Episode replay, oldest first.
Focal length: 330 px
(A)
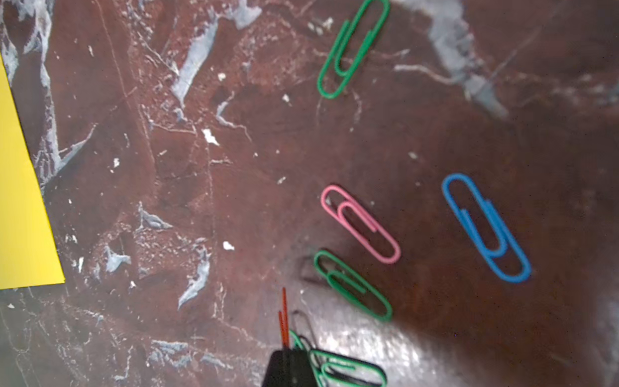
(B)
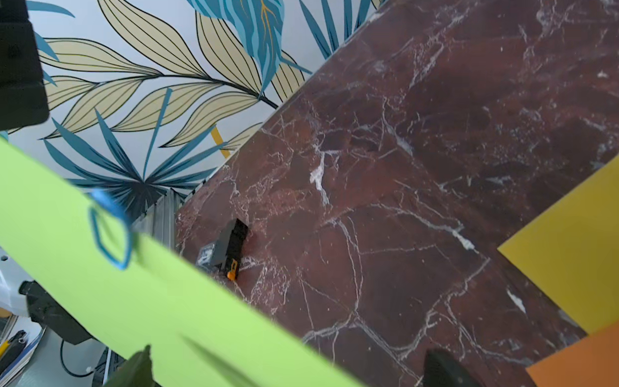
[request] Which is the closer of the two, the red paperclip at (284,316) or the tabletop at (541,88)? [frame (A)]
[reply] The closer one is the tabletop.
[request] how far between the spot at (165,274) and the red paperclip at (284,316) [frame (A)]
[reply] They're about 6.6 centimetres apart.
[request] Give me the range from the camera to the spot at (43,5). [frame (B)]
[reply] I'd say 48.2 centimetres.
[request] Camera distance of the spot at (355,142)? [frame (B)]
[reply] About 41.8 centimetres from the camera.
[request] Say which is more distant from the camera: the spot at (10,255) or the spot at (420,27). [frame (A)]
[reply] The spot at (10,255) lies farther out.
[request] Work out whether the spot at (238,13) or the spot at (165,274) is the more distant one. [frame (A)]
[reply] The spot at (165,274) is further.
